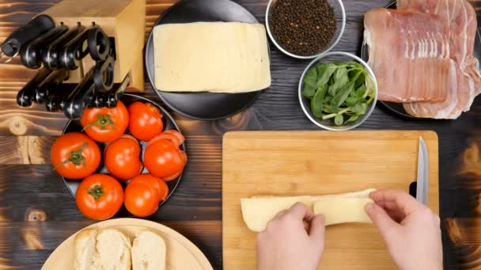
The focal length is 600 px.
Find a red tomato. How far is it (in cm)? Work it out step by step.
Pixel: (75, 155)
Edges: (50, 151), (100, 160)
Size in the image = √((100 − 50)² + (160 − 151)²) = 51 px
Physical size ≈ 7.2 cm
Distance = focal length × physical size / size in the image = 600 × 7.2 / 51 = 84.7 cm
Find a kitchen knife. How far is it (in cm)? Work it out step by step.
Pixel: (422, 173)
Edges: (422, 137), (422, 203)
Size in the image = 203 − 137 = 66 px
Physical size ≈ 9.5 cm
Distance = focal length × physical size / size in the image = 600 × 9.5 / 66 = 86.4 cm
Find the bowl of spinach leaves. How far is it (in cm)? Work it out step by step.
Pixel: (338, 91)
Edges: (337, 51), (338, 130)
Size in the image = √((338 − 337)² + (130 − 51)²) = 79 px
Physical size ≈ 11.5 cm
Distance = focal length × physical size / size in the image = 600 × 11.5 / 79 = 87.3 cm
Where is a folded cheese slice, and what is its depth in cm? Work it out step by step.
Pixel: (318, 203)
Edges: (242, 211), (372, 201)
Size in the image = √((372 − 242)² + (211 − 201)²) = 130 px
Physical size ≈ 18.3 cm
Distance = focal length × physical size / size in the image = 600 × 18.3 / 130 = 84.5 cm
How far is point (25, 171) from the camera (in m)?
0.924
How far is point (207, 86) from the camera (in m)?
0.863
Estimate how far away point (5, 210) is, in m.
0.926
